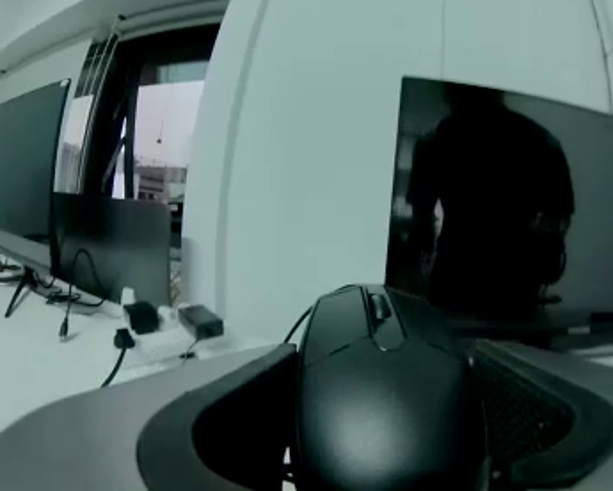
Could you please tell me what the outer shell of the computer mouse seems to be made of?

It seems to be made of black plastic.

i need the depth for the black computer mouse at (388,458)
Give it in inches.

2.6 inches

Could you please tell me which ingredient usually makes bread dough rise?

Yeast

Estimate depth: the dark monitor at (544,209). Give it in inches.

10.4 inches

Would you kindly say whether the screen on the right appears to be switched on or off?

It appears to be off, as it is dark and only shows a reflection.

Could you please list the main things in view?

A computer mouse, gripper jaws, dark screens, cables, plugs, a window and a white wall

